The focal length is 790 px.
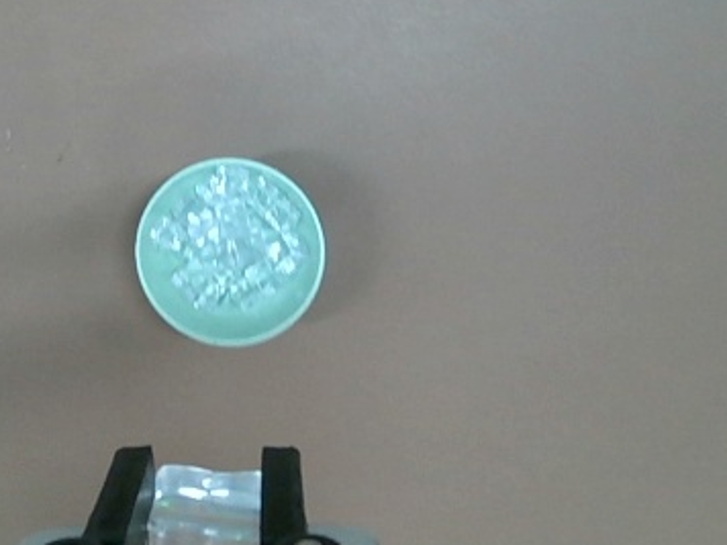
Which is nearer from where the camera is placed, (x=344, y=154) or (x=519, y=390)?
(x=344, y=154)

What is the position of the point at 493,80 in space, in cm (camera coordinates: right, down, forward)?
(9.5, -14.3, 59.5)

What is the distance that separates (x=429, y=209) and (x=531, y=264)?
9.0 cm

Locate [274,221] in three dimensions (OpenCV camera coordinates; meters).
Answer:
(-0.066, -0.038, 0.577)

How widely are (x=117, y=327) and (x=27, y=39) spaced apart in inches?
9.11

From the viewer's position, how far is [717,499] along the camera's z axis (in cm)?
68.9

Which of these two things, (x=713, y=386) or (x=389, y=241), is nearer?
(x=389, y=241)

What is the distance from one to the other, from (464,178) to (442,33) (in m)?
0.109

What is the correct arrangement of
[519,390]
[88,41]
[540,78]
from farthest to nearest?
[519,390] → [540,78] → [88,41]

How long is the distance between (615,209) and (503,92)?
124 millimetres

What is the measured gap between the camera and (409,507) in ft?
2.183

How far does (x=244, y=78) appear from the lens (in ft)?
1.889

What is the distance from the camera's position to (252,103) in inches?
22.85

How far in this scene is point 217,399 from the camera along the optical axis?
629 mm

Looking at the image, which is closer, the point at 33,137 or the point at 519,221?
the point at 33,137

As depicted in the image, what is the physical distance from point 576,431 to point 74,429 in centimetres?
40.0

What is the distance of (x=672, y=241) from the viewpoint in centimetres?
63.6

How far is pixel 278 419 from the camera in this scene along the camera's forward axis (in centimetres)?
63.8

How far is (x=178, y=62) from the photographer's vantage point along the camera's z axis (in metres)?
0.568

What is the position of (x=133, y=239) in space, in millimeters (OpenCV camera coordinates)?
(-177, -25, 594)

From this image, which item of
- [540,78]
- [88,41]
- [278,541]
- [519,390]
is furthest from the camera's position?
[519,390]

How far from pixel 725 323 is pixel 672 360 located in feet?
0.160

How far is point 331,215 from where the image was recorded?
0.605 metres
